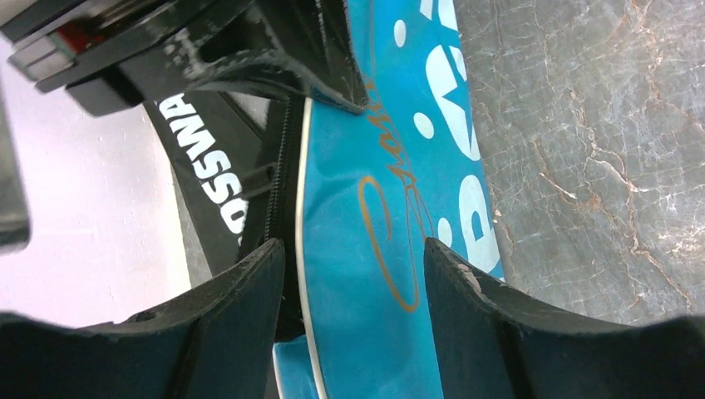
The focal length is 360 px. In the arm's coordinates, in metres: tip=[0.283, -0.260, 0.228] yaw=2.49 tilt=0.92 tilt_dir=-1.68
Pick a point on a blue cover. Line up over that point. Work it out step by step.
Blue cover: at (395, 189)
Where the gripper would land: (387, 232)
Offset right in the picture ~ -0.006 m, ignoring height (the point only appears right of the landing spot because of the viewpoint)
Offset up in the picture ~ 0.019 m
Picture right, in the arm's axes = (cos(yaw), sin(yaw)) = (cos(2.49), sin(2.49)) = (-0.795, 0.606)
Picture up, in the arm's axes = (-sin(yaw), cos(yaw)) = (-0.606, -0.795)
Move = offset right * picture right + offset up * picture up = -0.006 * (-0.795, 0.606) + 0.019 * (-0.606, -0.795) = (-0.007, -0.019) m
Target = tip + move = (0.283, -0.260) + (-0.007, -0.019) = (0.276, -0.279) m
Distance to move = sqrt((-0.007)**2 + (-0.019)**2) = 0.02025 m
Lined up already (within 0.02 m)? 0.02025 >= 0.02, so no
